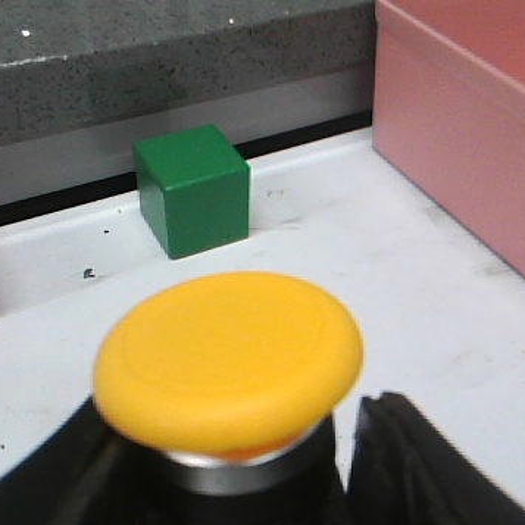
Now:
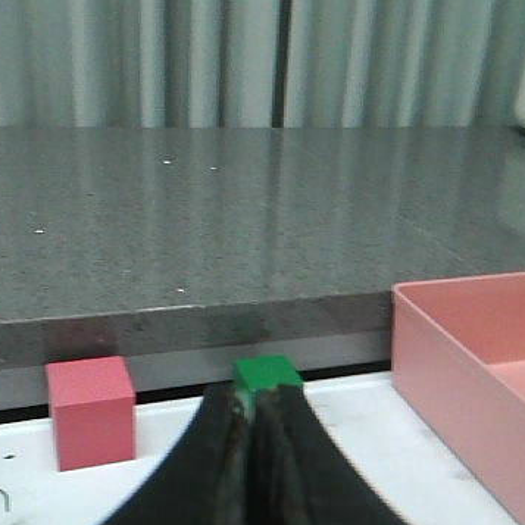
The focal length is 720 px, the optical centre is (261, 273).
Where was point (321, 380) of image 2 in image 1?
[269, 154]
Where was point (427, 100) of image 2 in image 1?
out of view
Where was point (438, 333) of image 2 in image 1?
[459, 58]
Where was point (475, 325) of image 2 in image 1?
[490, 45]
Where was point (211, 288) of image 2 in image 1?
[76, 25]
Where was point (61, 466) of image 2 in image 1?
out of view
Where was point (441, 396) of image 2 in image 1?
[461, 160]
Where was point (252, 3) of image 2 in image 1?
out of view
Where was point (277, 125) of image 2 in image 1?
out of view
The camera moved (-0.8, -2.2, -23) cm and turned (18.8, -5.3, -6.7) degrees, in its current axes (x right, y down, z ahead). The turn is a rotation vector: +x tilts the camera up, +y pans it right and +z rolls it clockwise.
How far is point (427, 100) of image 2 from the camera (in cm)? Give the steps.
Same point in image 1: out of view, so can't triangulate
Estimated depth: about 139.5 cm
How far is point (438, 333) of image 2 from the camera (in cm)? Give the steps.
Same point in image 1: (459, 58)
Lens distortion: small
Without the rotation = (459, 58) rotated by (-18.8, 5.3, 6.7) degrees = (534, 325)
Disparity in x = 534 - 438 = 96 px
Pixels from centre = 534 - 261 = 273 px
Depth = (focal length * move right - pixels from centre * move ahead) / disparity = (720 * (-0.8) - 273 * (-23)) / 96 = (-576 - (-6279)) / 96 = 5703 / 96 = 59.4 cm
